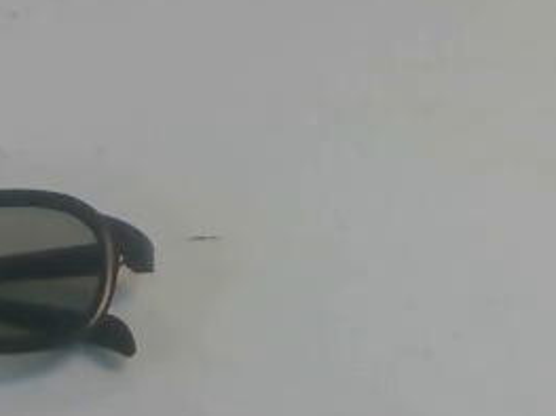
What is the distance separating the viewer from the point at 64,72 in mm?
453

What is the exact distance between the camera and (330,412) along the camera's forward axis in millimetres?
321

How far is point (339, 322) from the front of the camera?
0.351m

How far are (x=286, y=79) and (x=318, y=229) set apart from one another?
87 millimetres

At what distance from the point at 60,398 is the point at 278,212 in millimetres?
101

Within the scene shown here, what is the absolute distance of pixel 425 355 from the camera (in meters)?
0.341

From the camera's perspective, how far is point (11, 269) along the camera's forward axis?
1.098 ft

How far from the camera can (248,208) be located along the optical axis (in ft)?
1.289

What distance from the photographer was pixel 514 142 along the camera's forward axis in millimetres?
427

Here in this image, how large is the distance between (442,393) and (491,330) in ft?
0.099

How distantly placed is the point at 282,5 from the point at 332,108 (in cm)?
7.5

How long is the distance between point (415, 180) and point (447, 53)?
3.25 inches

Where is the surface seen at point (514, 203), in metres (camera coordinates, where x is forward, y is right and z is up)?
(0.399, 0.073, 0.001)

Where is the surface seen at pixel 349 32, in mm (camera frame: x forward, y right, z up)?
(483, 26, 64)

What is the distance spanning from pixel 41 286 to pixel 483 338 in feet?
0.394

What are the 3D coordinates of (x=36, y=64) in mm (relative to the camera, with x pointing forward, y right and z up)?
(458, -86, 51)

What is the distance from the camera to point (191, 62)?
46.4 centimetres

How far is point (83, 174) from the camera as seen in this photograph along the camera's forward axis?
40.3cm
